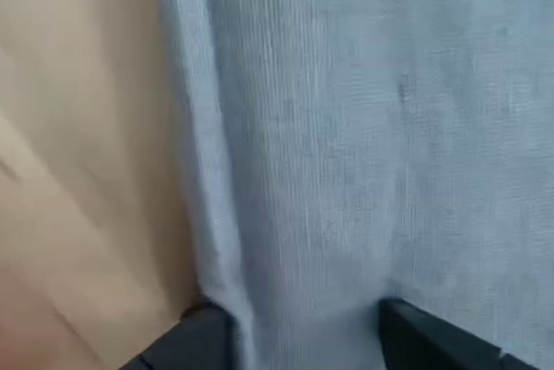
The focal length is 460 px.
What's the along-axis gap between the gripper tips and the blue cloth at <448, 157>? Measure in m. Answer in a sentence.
The forward offset of the blue cloth at <448, 157> from the gripper's fingertips along the tool axis is 0.006 meters.
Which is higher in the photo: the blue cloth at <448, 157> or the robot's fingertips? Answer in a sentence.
The blue cloth at <448, 157> is higher in the photo.
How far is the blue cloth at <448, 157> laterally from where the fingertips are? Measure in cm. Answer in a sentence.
Relative to the jaws, the side-to-side position of the blue cloth at <448, 157> is 2.9 centimeters right.
